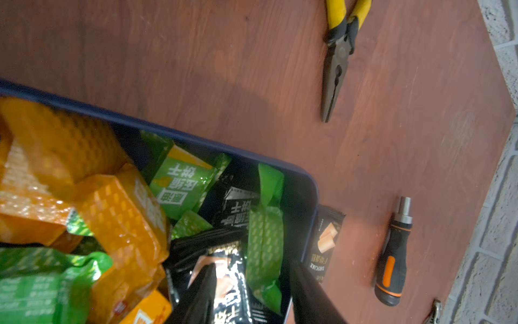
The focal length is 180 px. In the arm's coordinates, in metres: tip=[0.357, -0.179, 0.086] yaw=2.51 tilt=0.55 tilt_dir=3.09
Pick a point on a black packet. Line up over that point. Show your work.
Black packet: at (227, 280)
Going straight down, the gripper lands at: (236, 240)
Error right in the image ~ -0.010 m
Error up in the image ~ -0.021 m
Image right, in the arm's axes = (cos(yaw), sin(yaw)) = (cos(2.51), sin(2.51)) = (-0.807, 0.590)
Image up, in the arm's axes = (-sin(yaw), cos(yaw)) = (-0.590, -0.807)
Move = error right * image right + error up * image up = -0.010 * (-0.807, 0.590) + (-0.021) * (-0.590, -0.807) = (0.020, 0.011) m
Target = tip + move = (0.357, -0.179) + (0.020, 0.011) = (0.377, -0.168) m
Length of the move = sqrt(0.020**2 + 0.011**2) = 0.023 m
Lined up before the move (within 0.02 m)? 0.023 >= 0.02, so no
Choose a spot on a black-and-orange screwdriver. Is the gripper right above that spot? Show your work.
Black-and-orange screwdriver: at (392, 253)
Going straight down, the gripper lands at: (236, 240)
Error right in the image ~ 0.257 m
Error up in the image ~ -0.103 m
Image right, in the arm's axes = (cos(yaw), sin(yaw)) = (cos(2.51), sin(2.51)) = (-0.807, 0.590)
Image up, in the arm's axes = (-sin(yaw), cos(yaw)) = (-0.590, -0.807)
Move = error right * image right + error up * image up = 0.257 * (-0.807, 0.590) + (-0.103) * (-0.590, -0.807) = (-0.147, 0.235) m
Target = tip + move = (0.357, -0.179) + (-0.147, 0.235) = (0.210, 0.056) m
Length of the move = sqrt((-0.147)**2 + 0.235**2) = 0.277 m
Lined up (within 0.02 m)? 0.277 >= 0.02, so no
